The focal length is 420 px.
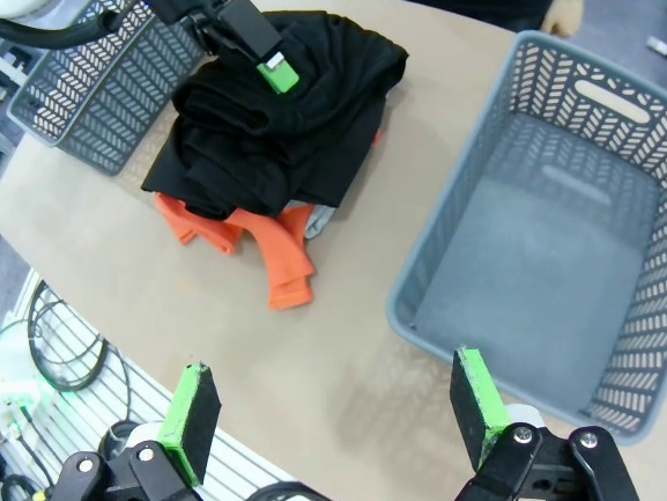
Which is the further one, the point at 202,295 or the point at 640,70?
the point at 640,70

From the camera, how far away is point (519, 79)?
14.73 inches

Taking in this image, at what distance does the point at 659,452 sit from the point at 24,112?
968 mm

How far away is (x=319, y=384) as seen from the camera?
1.342ft

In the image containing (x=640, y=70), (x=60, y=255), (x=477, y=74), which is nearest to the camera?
(x=477, y=74)

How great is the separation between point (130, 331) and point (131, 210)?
0.538 ft

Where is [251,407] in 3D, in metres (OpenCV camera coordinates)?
(-0.087, 0.165, 0.418)

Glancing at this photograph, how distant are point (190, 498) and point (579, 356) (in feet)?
1.290

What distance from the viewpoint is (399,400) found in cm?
38.7

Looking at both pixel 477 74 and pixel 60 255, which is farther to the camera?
pixel 60 255

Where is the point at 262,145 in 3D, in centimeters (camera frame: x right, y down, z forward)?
(-6.7, -10.1, 39.2)

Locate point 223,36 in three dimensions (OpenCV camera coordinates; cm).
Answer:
(-9.6, -18.6, 32.6)

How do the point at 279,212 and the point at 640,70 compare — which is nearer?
the point at 279,212

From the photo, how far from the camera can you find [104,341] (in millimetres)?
642

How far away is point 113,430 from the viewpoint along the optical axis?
1.875 ft

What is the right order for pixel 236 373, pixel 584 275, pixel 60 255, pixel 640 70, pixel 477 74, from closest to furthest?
pixel 584 275, pixel 236 373, pixel 477 74, pixel 60 255, pixel 640 70

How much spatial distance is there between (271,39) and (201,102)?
0.103 meters

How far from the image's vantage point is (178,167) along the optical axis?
1.305ft

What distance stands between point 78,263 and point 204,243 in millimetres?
219

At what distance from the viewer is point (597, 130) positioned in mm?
381

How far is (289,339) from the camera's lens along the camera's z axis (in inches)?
16.88

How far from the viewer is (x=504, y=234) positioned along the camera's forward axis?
40.3cm

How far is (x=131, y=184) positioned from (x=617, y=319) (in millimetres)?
619
